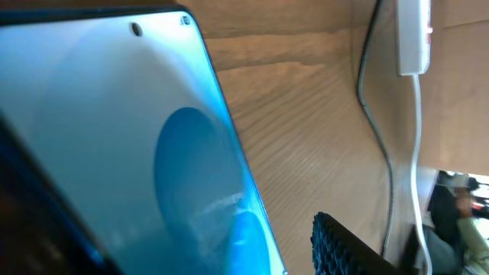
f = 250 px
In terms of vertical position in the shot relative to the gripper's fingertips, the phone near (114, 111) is further up.
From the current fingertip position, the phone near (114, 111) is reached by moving 1 in to the left, 2 in up and 0 in back.
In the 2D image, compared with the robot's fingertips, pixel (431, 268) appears lower.
